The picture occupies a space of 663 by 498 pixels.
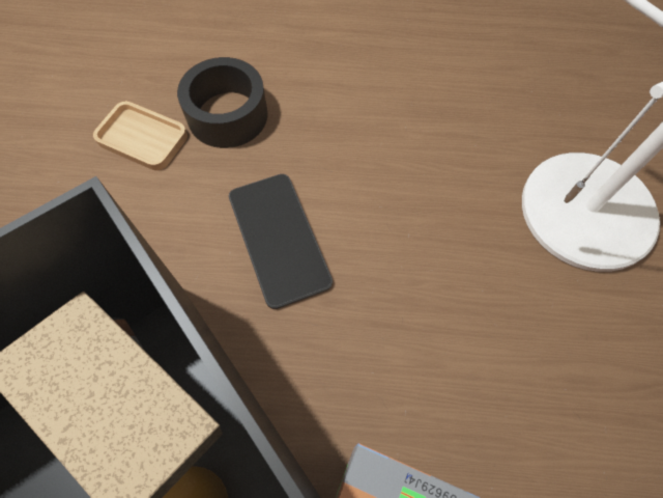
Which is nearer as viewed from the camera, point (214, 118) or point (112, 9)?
point (214, 118)

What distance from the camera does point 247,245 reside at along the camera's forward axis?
0.545 m

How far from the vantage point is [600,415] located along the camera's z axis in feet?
1.574

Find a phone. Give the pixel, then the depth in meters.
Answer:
[280,241], 0.547 meters

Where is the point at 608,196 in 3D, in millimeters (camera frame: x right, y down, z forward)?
(301, -57, 528)

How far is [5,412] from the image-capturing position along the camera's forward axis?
47.3cm

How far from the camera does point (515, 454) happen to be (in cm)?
46.4

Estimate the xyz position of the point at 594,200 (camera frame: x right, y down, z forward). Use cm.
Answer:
(29.5, -5.4, 54.6)

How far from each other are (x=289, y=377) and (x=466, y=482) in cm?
19.4

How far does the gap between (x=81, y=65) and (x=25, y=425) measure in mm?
466

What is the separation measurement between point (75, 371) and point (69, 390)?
0.013 meters

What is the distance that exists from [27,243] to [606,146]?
25.03 inches

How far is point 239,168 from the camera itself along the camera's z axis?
0.597 meters

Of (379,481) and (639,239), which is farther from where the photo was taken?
(639,239)

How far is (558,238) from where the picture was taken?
545 mm

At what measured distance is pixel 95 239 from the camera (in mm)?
371

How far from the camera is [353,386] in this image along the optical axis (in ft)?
1.605

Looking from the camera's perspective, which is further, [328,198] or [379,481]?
[328,198]

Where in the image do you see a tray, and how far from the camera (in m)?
[141, 135], 0.613 m
